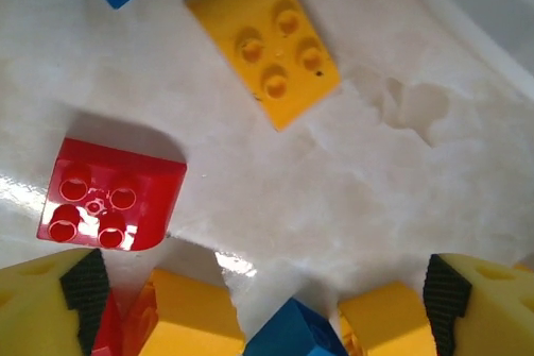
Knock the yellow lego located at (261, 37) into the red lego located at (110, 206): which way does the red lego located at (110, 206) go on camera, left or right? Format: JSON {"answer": "left"}
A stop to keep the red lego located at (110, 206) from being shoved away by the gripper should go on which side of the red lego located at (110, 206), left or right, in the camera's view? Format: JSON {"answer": "left"}
